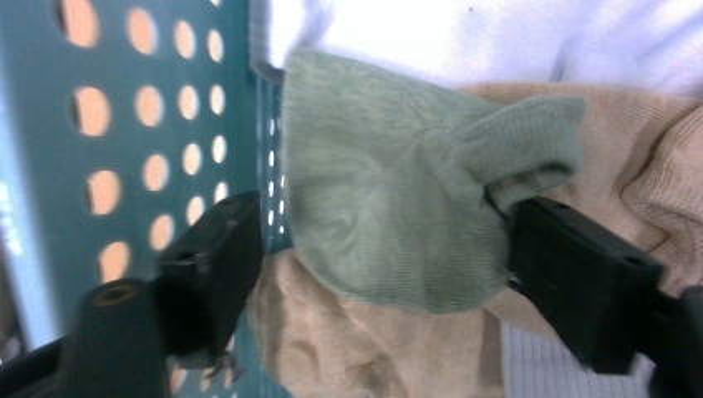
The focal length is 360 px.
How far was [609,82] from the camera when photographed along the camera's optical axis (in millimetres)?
106

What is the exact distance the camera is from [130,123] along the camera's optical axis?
0.073 m

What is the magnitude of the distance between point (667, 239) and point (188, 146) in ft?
0.468

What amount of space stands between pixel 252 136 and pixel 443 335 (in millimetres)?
106

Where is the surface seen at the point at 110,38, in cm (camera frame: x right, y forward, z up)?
(-4.4, 6.6, 2.9)

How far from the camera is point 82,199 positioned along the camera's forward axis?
0.064 m

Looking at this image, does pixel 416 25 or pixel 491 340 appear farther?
pixel 491 340

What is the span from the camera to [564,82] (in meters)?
0.109

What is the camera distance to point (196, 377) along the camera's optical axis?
113 mm

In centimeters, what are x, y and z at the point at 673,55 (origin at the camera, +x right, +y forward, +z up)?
(9.3, 10.3, 4.1)

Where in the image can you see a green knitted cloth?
(390, 206)

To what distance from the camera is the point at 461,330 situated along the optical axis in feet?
0.464

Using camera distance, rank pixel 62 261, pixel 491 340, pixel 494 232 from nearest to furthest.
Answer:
1. pixel 62 261
2. pixel 494 232
3. pixel 491 340

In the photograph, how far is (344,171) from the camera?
0.100 m

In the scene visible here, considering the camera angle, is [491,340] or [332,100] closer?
[332,100]

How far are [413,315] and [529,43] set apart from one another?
0.102m

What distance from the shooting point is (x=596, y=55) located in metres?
0.106

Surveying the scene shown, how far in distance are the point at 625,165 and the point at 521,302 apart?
0.053 m
